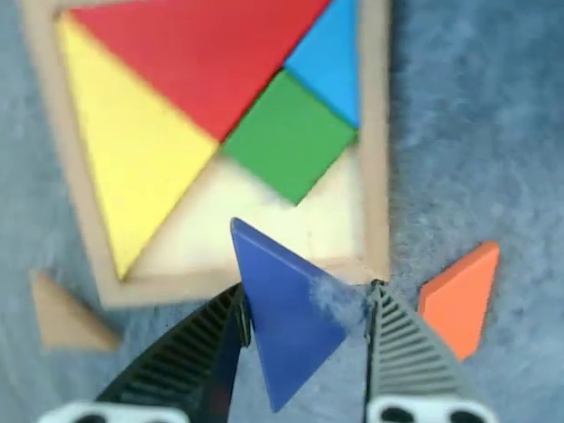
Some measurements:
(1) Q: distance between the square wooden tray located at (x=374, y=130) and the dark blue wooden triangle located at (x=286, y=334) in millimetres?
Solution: Around 76 mm.
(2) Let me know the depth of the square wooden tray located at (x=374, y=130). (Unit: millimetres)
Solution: Around 145 mm.
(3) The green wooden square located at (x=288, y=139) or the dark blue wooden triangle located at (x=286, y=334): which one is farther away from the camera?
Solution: The green wooden square.
